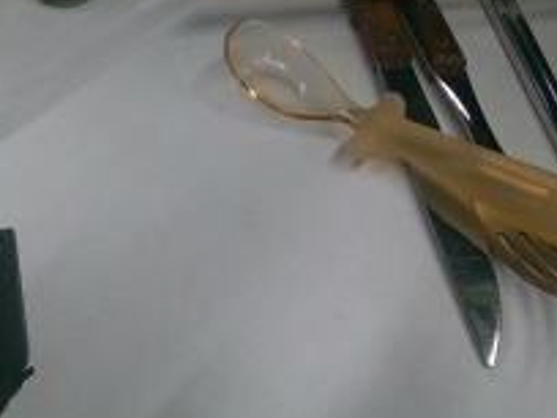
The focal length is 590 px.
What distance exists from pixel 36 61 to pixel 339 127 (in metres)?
0.102

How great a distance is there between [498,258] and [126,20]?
0.149 meters

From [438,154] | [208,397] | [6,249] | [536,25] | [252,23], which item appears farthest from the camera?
[536,25]

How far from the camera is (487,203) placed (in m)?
0.169

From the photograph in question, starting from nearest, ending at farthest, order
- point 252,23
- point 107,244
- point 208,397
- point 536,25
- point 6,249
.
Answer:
point 6,249 → point 208,397 → point 107,244 → point 252,23 → point 536,25

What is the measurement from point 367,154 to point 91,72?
3.69 inches

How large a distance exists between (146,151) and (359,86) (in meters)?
0.078

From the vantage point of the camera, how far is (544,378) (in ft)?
0.486

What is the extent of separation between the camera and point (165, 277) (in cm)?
15.0

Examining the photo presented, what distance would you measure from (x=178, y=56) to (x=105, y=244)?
0.264ft

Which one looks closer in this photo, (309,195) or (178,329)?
(178,329)

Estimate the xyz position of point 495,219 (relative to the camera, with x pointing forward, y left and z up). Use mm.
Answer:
(167, -60, -3)

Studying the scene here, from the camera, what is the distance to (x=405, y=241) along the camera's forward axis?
168 mm

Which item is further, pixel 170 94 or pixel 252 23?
pixel 252 23

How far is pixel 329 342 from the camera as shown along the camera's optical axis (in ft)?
0.479

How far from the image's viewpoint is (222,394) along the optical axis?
134 millimetres

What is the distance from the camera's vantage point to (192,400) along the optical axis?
13.2cm

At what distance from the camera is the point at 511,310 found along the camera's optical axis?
0.159 metres

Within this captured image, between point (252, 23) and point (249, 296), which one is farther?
point (252, 23)

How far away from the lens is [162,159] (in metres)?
0.174

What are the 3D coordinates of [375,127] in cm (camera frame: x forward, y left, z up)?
(18.1, -2.9, 2.5)

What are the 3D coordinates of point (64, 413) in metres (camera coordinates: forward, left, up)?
(0.127, 0.047, -0.045)

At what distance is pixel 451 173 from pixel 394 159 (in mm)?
20
